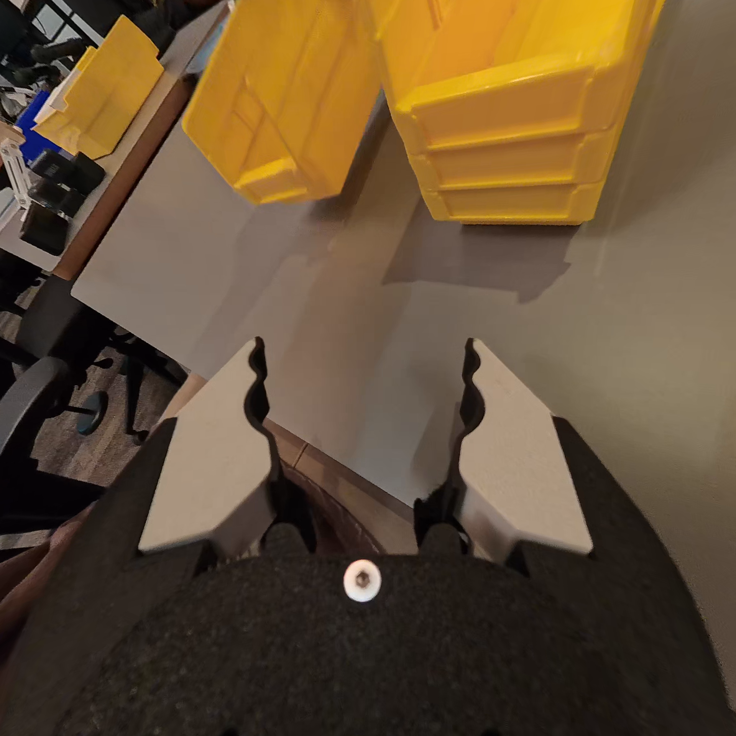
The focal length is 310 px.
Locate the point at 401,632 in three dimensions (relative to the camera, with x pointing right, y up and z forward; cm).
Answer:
(0.5, -3.8, 4.4)

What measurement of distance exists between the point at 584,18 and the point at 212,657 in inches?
14.31

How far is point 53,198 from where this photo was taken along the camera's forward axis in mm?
704

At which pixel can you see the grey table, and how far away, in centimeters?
[398, 298], 24.5 centimeters

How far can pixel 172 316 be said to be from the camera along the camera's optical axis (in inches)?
15.73

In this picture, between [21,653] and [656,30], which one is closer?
[21,653]

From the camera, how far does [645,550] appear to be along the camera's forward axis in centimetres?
5.7

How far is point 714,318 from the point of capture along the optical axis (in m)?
0.152

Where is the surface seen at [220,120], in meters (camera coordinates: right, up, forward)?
(-0.126, 0.211, 0.264)

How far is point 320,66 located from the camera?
24.4cm

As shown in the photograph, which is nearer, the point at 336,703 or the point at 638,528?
the point at 336,703

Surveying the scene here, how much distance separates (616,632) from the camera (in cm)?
4.7

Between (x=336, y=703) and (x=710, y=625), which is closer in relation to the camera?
(x=336, y=703)

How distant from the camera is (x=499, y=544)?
0.207 feet

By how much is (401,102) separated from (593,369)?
0.173m

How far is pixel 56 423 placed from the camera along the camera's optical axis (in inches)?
75.43

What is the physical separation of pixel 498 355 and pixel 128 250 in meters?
0.655

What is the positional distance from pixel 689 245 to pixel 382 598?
0.234 meters
